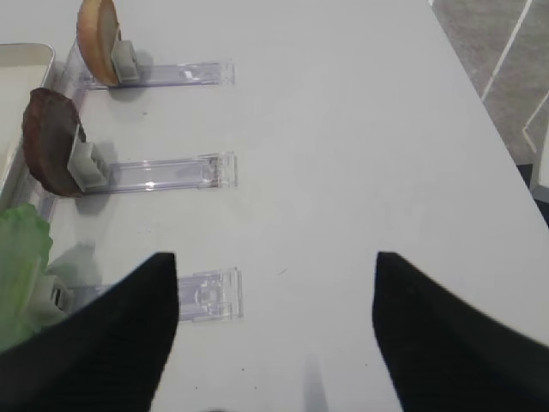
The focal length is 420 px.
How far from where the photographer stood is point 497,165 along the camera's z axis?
1.338 feet

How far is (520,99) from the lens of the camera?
1.651m

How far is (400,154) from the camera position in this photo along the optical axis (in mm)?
417

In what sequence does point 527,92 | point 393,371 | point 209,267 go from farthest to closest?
point 527,92 > point 209,267 > point 393,371

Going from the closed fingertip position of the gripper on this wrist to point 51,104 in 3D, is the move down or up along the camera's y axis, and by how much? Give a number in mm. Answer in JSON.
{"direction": "up", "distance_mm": 96}

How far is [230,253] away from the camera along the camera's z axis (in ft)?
1.158

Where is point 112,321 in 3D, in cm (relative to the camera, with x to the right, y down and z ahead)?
(-3.1, 2.5, 8.0)

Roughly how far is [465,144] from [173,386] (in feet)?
1.130

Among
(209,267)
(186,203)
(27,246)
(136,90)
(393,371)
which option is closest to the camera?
(393,371)

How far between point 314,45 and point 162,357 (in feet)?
1.571

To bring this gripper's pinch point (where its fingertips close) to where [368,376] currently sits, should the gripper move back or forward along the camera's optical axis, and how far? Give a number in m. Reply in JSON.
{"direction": "forward", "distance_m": 0.173}

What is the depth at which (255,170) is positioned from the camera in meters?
0.406

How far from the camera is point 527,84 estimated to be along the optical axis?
67.21 inches

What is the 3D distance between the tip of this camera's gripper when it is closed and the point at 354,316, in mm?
218

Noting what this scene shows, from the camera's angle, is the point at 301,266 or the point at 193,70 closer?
the point at 301,266

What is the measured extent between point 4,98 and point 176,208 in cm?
25.9

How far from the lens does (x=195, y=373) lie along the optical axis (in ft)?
0.974

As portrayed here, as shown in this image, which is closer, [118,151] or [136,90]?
[118,151]

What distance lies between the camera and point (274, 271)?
1.126 ft

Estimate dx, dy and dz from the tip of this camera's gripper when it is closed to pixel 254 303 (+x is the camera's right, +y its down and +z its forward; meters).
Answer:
(-0.017, 0.061, 0.204)

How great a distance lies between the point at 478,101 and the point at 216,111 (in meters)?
0.285

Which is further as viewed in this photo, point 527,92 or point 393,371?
point 527,92

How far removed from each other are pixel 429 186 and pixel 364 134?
3.38 inches

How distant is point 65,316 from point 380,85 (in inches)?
15.16

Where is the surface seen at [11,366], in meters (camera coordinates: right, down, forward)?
(-0.040, 0.026, 0.064)

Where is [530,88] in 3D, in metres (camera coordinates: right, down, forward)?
(1.016, -0.416, 1.693)

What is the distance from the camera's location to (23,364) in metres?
0.065
